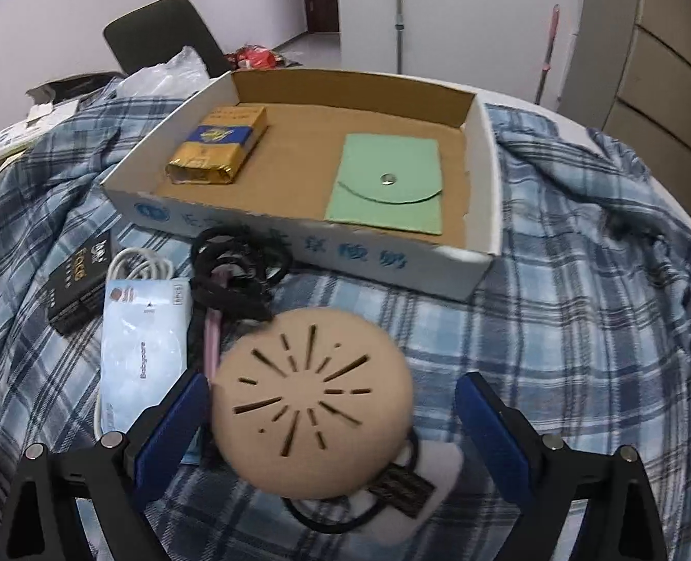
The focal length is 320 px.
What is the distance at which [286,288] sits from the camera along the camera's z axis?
0.535 feet

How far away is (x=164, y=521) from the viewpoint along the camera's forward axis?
9.3cm

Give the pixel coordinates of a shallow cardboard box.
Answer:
(483,183)

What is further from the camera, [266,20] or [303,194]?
[266,20]

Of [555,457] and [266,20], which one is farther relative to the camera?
[266,20]

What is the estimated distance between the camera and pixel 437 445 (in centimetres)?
10.1

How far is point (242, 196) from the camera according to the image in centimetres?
20.3

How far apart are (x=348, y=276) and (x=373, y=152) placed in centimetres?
10.5

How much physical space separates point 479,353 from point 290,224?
109 mm

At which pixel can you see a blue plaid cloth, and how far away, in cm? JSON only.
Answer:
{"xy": [587, 327], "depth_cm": 13.6}

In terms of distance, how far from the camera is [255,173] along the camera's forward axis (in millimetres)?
216

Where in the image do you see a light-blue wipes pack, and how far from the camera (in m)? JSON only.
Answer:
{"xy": [143, 347], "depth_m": 0.107}

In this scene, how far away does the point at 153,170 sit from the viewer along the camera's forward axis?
202 millimetres

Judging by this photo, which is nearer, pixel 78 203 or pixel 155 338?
pixel 155 338

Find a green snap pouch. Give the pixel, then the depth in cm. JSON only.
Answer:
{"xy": [389, 183], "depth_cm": 20.0}

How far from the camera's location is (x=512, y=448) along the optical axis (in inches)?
2.62

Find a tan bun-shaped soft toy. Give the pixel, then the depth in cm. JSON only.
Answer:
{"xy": [313, 405], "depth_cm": 10.5}

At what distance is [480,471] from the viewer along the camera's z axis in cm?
11.0

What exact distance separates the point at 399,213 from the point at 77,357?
0.726 feet

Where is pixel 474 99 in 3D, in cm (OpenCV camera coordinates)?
(11.0, -15.1, 21.8)

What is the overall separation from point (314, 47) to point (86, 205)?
11.311 feet

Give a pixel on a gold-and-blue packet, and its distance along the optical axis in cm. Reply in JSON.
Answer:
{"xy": [217, 147], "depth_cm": 20.9}

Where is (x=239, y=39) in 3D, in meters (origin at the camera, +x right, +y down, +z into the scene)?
(-0.901, -2.150, 2.087)
